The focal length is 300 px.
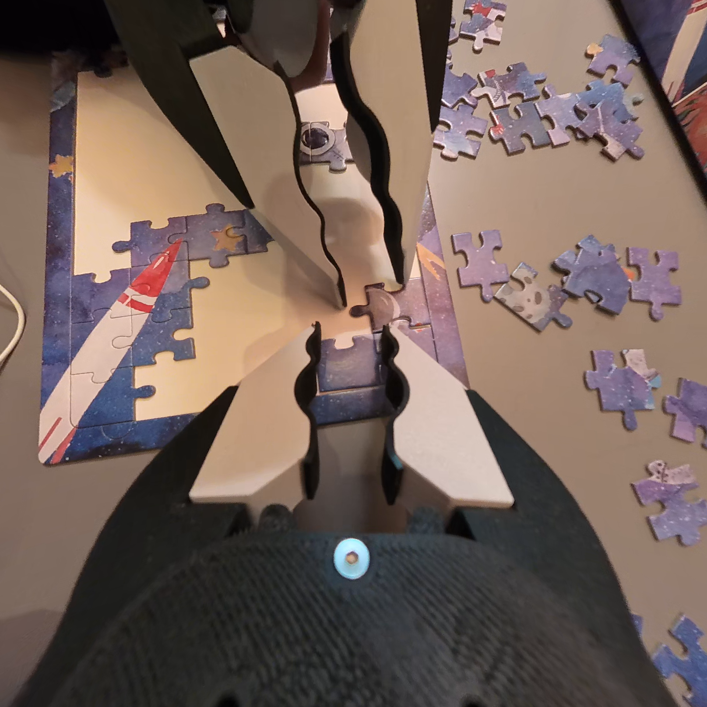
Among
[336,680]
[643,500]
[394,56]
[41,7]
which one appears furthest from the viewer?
[41,7]

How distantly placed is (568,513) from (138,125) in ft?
0.881

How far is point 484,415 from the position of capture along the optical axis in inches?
3.29

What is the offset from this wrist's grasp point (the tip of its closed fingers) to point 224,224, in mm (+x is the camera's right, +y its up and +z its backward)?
(-73, 58, -15)

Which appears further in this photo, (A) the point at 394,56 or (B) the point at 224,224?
(B) the point at 224,224

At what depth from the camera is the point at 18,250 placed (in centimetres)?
16.2

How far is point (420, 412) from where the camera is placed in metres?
0.085

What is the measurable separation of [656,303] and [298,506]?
0.219 metres

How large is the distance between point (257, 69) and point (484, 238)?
0.132m

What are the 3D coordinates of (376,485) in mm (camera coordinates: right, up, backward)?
(11, -65, -146)

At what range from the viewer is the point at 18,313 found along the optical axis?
0.505 ft

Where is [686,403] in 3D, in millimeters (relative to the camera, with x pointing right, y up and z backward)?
(173, -26, -154)

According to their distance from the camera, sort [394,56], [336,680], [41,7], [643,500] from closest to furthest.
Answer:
[336,680], [394,56], [643,500], [41,7]

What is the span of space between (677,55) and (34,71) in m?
0.389

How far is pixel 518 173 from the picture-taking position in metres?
0.178

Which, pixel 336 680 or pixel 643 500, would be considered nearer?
pixel 336 680

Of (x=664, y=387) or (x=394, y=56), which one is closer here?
(x=394, y=56)

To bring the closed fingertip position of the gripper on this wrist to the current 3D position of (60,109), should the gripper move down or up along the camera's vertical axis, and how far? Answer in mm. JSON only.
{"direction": "up", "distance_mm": 133}

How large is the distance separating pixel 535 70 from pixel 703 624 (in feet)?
1.034

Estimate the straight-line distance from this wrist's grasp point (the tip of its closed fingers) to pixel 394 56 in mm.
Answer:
100

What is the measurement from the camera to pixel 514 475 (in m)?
0.068

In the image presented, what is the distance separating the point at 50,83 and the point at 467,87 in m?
0.257

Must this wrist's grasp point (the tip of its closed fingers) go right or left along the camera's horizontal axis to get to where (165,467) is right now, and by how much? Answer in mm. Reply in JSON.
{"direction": "left", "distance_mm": 44}

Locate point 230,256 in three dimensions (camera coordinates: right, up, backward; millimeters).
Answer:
(-68, 54, -165)

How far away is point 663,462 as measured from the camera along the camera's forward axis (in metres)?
0.149

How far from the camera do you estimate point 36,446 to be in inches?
5.74

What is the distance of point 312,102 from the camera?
0.183 meters
